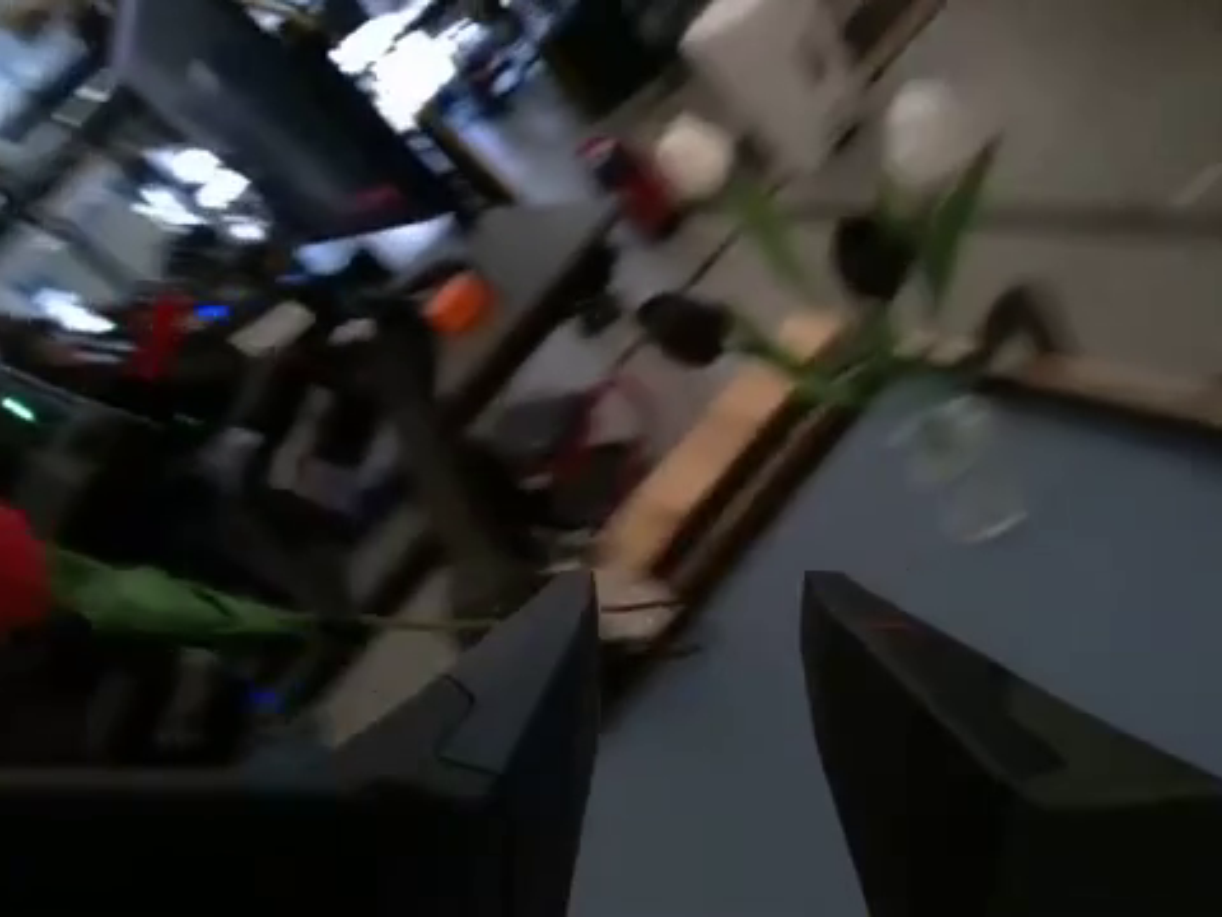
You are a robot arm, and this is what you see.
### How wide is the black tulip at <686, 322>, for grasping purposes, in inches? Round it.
1 in

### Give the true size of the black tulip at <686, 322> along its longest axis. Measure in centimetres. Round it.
4 cm

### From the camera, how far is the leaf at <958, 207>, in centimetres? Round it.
40 cm

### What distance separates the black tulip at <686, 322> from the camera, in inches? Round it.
15 in

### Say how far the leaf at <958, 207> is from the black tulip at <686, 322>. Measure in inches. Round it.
6 in

